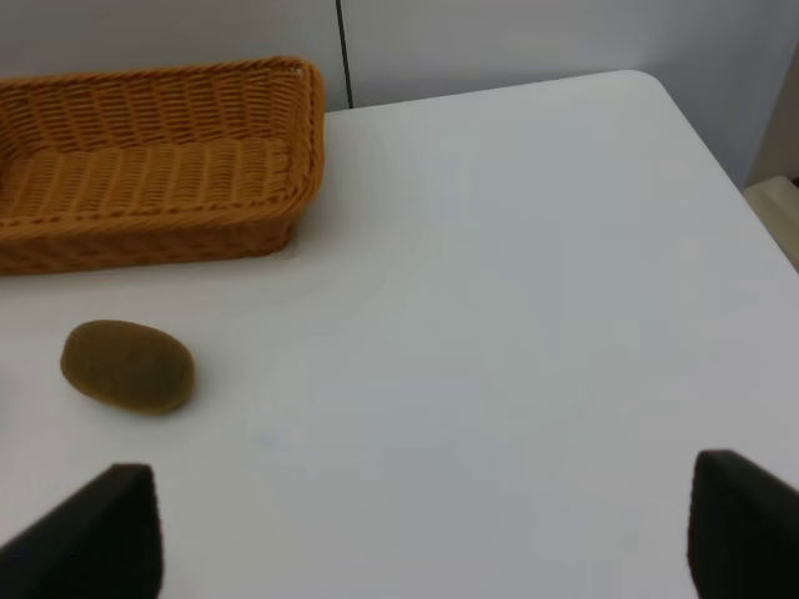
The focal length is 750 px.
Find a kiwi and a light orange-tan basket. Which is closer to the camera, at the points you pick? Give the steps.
Kiwi: pixel (131, 367), depth ≈ 43.0 cm
Light orange-tan basket: pixel (181, 162), depth ≈ 62.9 cm
Depths: 43.0 < 62.9
Answer: kiwi
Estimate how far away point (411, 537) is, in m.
0.391
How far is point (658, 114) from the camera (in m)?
0.641
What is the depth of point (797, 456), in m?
0.407
